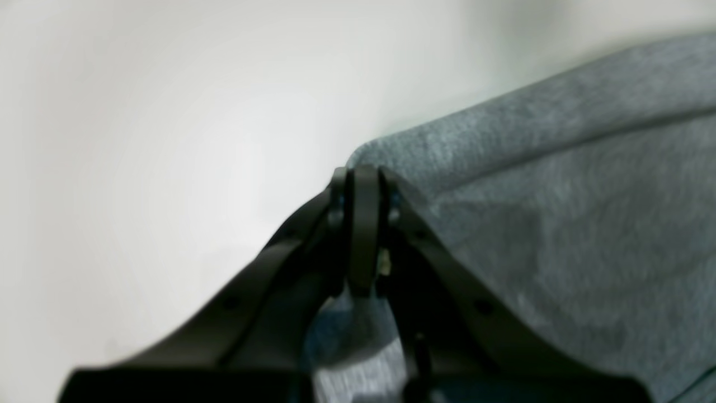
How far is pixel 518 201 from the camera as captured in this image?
15.1 cm

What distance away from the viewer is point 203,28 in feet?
0.571

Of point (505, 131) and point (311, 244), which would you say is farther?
point (505, 131)

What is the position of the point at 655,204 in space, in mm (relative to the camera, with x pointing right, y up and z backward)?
(142, 0, -146)

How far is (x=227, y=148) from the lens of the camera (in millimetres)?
177

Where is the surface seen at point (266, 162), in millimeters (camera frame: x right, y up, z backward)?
(-56, 24, -176)

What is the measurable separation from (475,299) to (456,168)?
0.090 metres

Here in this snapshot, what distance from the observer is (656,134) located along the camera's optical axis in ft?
0.470

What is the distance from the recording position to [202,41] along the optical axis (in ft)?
0.571

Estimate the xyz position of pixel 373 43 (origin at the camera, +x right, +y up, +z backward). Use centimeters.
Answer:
(0.5, 9.0, -16.9)

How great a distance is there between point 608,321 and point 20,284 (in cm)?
34.6

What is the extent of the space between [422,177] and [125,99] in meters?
0.179

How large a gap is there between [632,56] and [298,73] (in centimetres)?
16.7

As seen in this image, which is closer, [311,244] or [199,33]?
[311,244]

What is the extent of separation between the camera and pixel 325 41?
170 mm

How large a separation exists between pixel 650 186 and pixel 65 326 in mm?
343

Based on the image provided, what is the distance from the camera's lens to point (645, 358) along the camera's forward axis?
15.2 cm

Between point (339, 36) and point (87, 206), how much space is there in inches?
7.20

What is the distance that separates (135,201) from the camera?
0.182 meters

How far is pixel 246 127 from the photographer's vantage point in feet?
0.576
